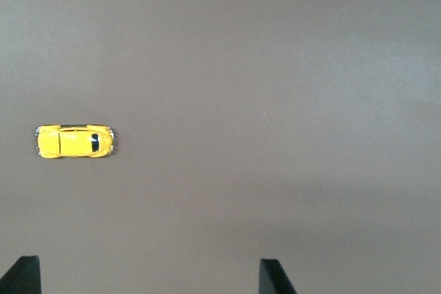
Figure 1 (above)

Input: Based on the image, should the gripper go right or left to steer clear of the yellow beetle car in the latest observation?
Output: Right
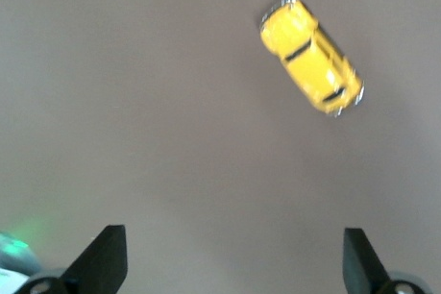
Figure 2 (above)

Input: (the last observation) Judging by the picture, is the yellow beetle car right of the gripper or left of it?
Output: Right
